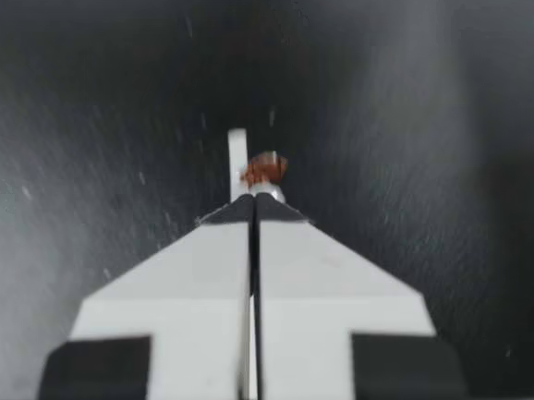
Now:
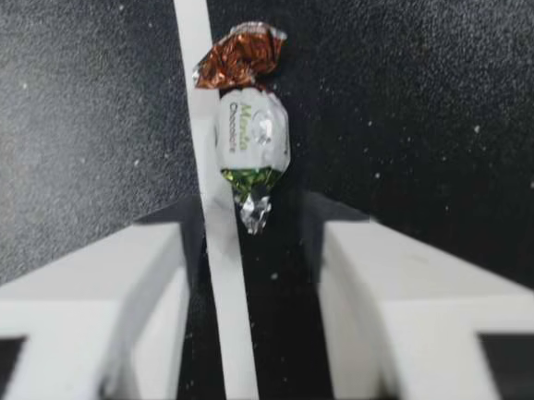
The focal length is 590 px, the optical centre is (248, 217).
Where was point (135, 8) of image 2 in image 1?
[209, 130]
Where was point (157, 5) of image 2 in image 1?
[221, 129]
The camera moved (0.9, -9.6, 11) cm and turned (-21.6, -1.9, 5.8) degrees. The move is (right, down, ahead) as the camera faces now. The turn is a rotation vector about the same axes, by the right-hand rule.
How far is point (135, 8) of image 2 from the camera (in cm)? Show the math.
In image 1: (209, 130)
Lens distortion: small
Corrected for the turn = (209, 130) rotated by (21.6, 1.9, -5.8) degrees = (203, -118)
Disparity in y = -118 - 8 = -126 px
Pixels from centre = -118 - 217 = -335 px
Depth = (focal length * move down - pixels from centre * move ahead) / disparity = (590 * (-9.6) - (-335) * 11) / (-126) = (-5664 - (-3685)) / (-126) = -1979 / (-126) = 15.7 cm
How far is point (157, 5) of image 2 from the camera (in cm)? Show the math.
In image 1: (221, 129)
Lens distortion: small
Corrected for the turn = (221, 129) rotated by (21.6, 1.9, -5.8) degrees = (216, -121)
Disparity in y = -121 - 5 = -126 px
Pixels from centre = -121 - 217 = -338 px
Depth = (focal length * move down - pixels from centre * move ahead) / disparity = (590 * (-9.6) - (-338) * 11) / (-126) = (-5664 - (-3718)) / (-126) = -1946 / (-126) = 15.4 cm
